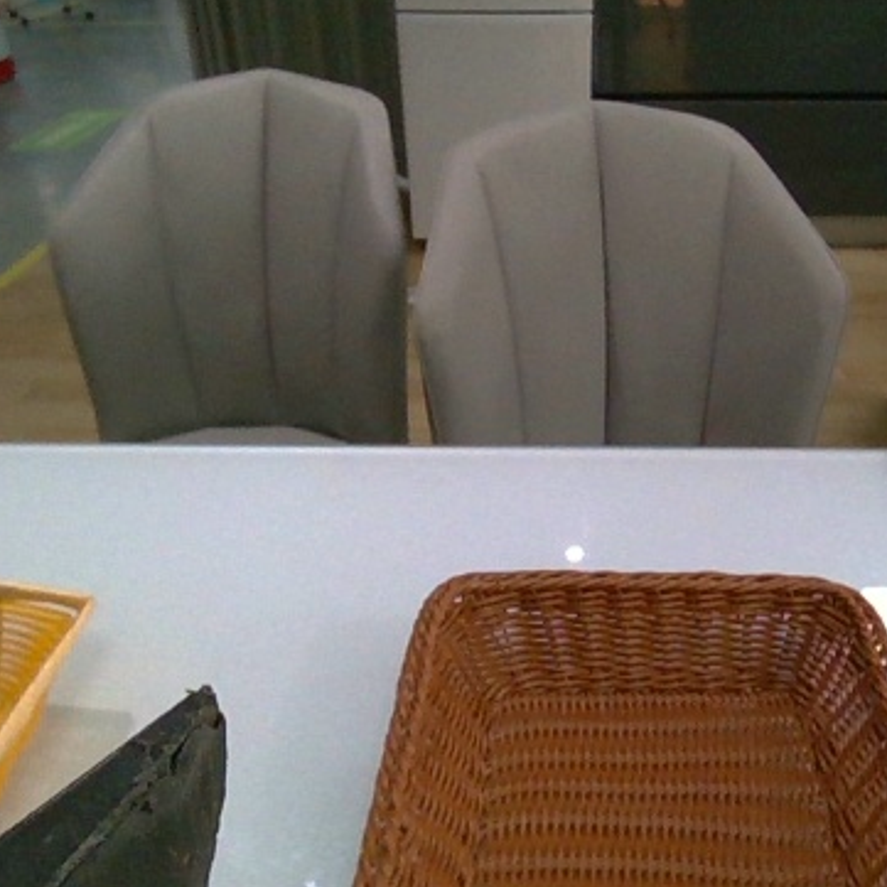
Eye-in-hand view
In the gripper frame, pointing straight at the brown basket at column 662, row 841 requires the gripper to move down.
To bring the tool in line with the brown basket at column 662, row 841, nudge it right.
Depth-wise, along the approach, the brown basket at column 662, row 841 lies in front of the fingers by 25.6 centimetres.
